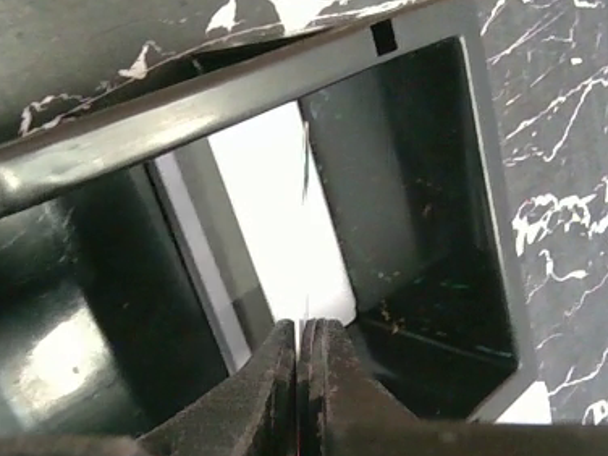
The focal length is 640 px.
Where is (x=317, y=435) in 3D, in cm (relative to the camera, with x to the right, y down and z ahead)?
(0.2, 2.5, 7.5)

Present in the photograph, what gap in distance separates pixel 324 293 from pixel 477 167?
0.082 metres

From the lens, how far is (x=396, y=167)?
0.197 m

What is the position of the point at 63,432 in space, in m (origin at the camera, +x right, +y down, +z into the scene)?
(-0.068, 0.058, 0.182)

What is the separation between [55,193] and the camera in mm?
102

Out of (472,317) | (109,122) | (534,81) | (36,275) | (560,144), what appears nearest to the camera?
(109,122)

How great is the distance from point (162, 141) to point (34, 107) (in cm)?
7.9

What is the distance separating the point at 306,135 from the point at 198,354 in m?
0.082

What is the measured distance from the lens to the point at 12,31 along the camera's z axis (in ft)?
0.549

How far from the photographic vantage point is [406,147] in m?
0.190

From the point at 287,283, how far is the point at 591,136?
0.217m

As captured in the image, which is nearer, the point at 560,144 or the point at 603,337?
the point at 560,144

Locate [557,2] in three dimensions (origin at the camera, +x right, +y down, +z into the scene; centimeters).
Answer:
(12.5, -11.1, 31.1)

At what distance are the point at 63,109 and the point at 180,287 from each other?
0.062 m

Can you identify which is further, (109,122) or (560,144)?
(560,144)

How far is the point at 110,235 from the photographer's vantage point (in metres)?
0.185

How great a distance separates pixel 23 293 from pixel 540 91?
252 mm

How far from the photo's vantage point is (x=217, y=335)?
0.685ft

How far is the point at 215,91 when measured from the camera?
115mm

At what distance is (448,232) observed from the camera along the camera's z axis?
0.190 metres

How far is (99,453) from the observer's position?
3.3cm

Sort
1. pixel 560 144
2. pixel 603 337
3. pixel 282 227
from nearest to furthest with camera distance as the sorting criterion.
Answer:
pixel 282 227, pixel 560 144, pixel 603 337

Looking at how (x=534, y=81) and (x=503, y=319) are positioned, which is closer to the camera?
(x=503, y=319)
